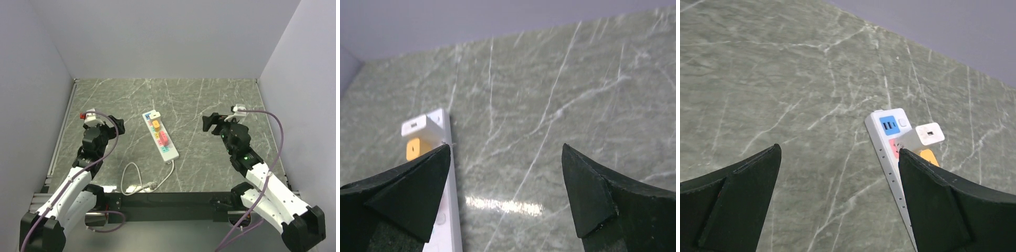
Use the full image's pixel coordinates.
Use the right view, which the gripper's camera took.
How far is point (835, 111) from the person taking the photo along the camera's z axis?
36.5 centimetres

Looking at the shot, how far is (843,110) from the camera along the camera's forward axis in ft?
1.222

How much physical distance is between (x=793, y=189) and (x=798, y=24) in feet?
1.077

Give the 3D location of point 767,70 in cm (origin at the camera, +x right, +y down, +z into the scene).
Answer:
(-13.4, -9.7, 34.6)

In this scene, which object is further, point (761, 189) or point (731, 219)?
point (761, 189)

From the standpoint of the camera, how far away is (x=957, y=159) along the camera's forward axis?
443 mm

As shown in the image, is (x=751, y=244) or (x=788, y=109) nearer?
(x=751, y=244)

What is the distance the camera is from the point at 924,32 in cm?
55.1

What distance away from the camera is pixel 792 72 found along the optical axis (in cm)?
36.4

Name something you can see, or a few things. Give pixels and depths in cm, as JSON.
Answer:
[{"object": "strip", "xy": [884, 150], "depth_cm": 34.2}, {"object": "blue USB panel", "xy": [890, 125], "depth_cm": 36.5}]

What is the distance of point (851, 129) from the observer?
36.3cm

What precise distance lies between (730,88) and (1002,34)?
666 mm

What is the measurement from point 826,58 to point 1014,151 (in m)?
0.551

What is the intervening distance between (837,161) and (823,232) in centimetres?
10.3

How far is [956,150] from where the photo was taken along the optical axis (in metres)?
0.454

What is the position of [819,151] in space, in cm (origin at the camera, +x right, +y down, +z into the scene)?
(-4.3, 3.9, 32.2)

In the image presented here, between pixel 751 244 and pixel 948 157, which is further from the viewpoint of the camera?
pixel 948 157

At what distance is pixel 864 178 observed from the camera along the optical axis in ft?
1.095
